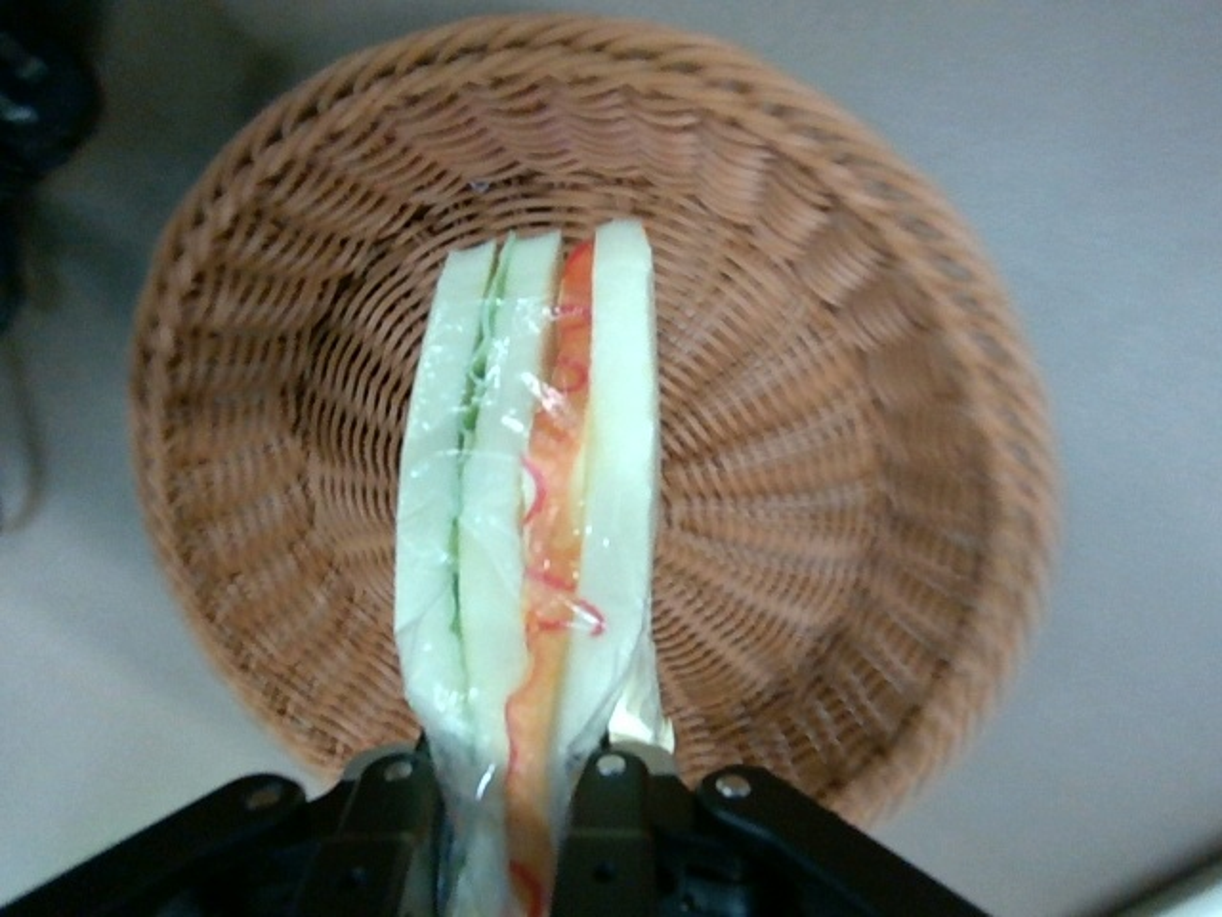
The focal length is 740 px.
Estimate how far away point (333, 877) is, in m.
0.084
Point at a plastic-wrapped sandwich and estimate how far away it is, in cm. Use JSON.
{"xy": [527, 486], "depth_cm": 13.5}
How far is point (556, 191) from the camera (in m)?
0.231
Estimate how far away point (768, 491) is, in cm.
25.5
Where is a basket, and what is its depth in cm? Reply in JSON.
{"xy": [854, 535], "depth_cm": 25.6}
